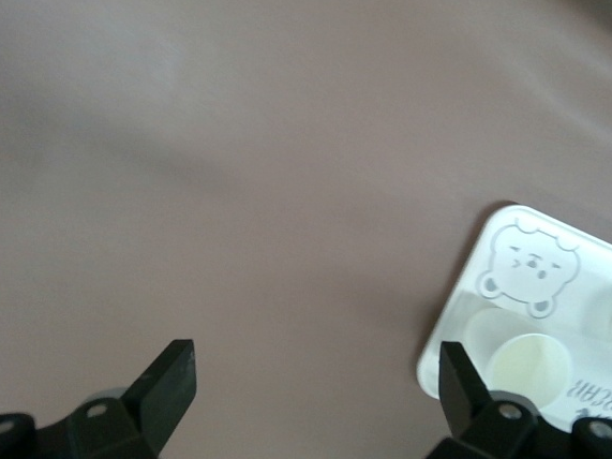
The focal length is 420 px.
In the approach direction, what's the distance between the fingertips and the tray in cm? A rough figure will do. Just the number.
Answer: 27
On which side, left or right, of the fingers is the cup near (530, 369)?
Answer: right
